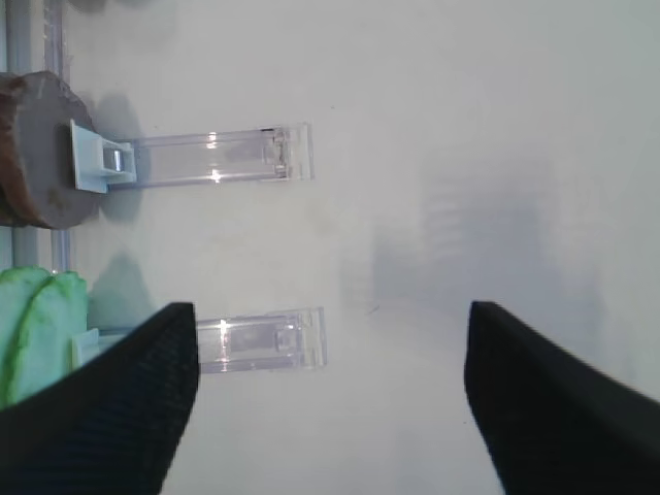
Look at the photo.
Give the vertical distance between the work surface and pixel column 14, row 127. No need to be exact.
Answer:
It's 94mm up.
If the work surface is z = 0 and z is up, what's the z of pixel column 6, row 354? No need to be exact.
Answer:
Its height is 103mm.
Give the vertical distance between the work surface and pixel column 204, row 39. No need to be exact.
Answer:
Its height is 0mm.
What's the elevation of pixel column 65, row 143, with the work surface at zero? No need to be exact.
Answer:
Its height is 49mm.
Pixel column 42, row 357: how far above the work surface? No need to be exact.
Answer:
Its height is 80mm.
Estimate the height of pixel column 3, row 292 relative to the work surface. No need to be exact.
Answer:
Its height is 97mm.
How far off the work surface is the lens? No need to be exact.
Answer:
The camera is at 338mm.
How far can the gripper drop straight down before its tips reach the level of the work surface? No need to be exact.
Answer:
The drop is 215mm.
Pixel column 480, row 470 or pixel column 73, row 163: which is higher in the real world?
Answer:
Pixel column 73, row 163 is higher.
